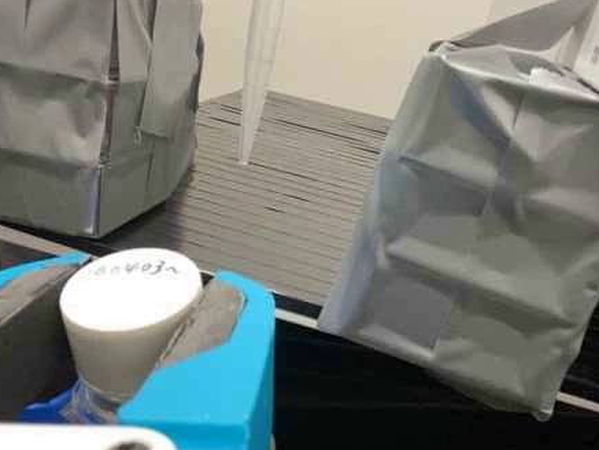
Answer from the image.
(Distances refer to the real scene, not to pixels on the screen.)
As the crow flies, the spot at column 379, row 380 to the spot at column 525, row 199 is 117 mm.
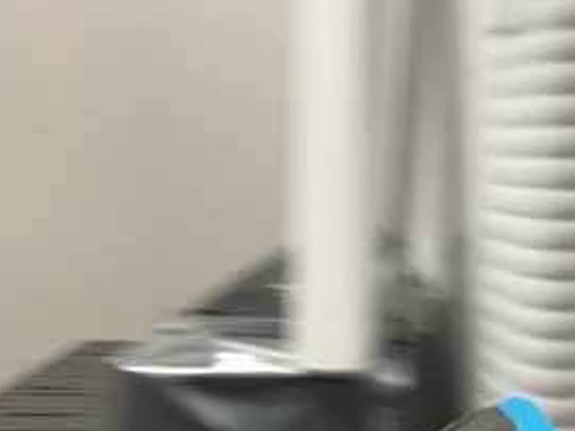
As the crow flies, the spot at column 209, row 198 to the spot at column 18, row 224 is 166 mm.
